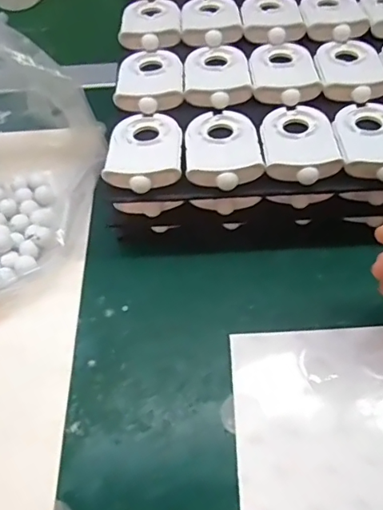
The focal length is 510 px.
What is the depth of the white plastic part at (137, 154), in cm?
40.7
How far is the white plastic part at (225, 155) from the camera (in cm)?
40.3
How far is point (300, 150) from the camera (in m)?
0.396
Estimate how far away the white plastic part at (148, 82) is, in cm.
45.3
